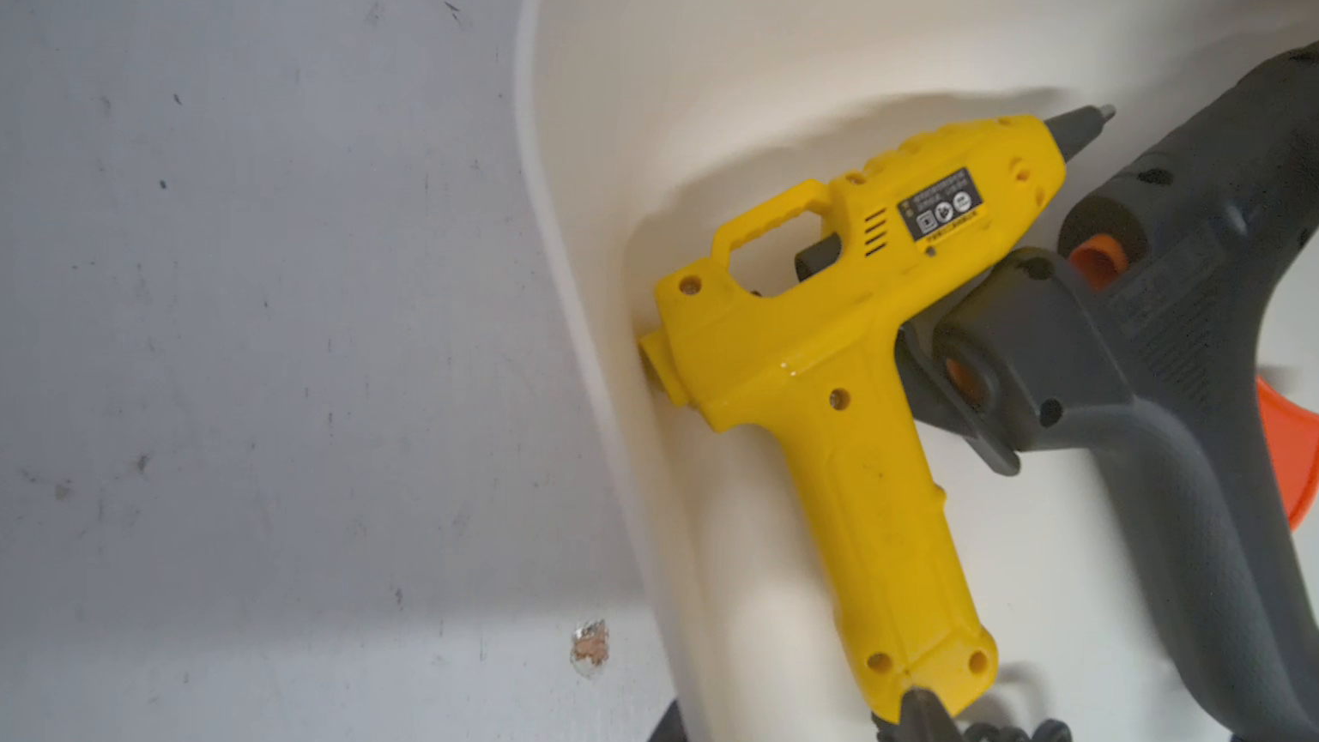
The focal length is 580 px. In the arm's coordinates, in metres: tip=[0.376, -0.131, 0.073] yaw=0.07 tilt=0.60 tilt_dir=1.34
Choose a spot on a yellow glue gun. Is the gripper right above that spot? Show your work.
Yellow glue gun: pixel (781, 361)
Going straight down, the gripper lands at: (705, 588)
Gap right in the picture ≈ 0.014 m
Gap up in the picture ≈ 0.052 m
Picture right, in the arm's axes = (cos(yaw), sin(yaw)) = (cos(0.07), sin(0.07)) = (0.998, 0.070)
Picture up, in the arm's axes = (-sin(yaw), cos(yaw)) = (-0.070, 0.998)
Move = gap right * picture right + gap up * picture up = 0.014 * (0.998, 0.070) + 0.052 * (-0.070, 0.998) = (0.010, 0.053) m
Goal = tip + move = (0.376, -0.131) + (0.010, 0.053) = (0.386, -0.078) m
Distance to move = sqrt(0.010^2 + 0.053^2) = 0.054 m
Lined up (within 0.02 m)? 0.054 >= 0.02, so no
